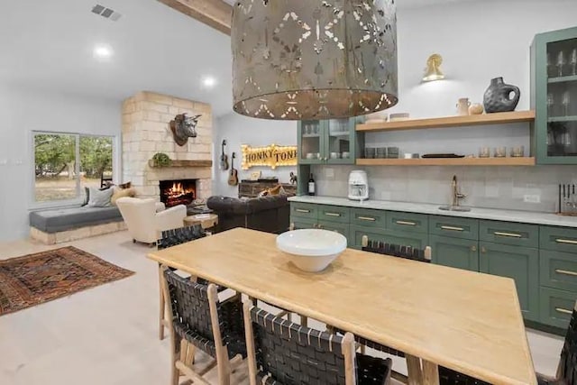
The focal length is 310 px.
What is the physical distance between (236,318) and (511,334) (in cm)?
136

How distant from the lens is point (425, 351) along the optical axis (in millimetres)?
1014

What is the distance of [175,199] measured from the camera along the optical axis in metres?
7.66

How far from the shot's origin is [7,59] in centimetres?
476

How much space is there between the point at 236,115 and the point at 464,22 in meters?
6.78

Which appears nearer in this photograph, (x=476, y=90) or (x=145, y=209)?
(x=476, y=90)

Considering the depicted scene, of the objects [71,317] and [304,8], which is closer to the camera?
[304,8]

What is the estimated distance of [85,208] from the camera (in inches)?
233

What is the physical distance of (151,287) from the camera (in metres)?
3.55

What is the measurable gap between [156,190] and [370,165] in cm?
496

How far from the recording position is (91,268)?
4125mm

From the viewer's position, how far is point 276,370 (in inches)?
47.6

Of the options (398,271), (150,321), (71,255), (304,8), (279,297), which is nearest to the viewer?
(304,8)

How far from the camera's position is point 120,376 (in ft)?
6.86

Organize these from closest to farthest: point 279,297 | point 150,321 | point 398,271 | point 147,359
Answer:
point 279,297 → point 398,271 → point 147,359 → point 150,321

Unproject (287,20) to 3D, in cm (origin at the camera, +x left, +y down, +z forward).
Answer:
(0, -59, 106)

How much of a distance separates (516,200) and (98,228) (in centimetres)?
654

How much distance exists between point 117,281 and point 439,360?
12.3 feet

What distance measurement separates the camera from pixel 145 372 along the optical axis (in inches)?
83.7

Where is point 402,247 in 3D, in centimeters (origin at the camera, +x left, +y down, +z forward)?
(-75, 36, 206)

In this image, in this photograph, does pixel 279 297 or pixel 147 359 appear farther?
pixel 147 359

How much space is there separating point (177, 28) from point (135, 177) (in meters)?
3.28

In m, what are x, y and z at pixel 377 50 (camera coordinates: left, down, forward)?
(-0.32, -0.51, 1.12)
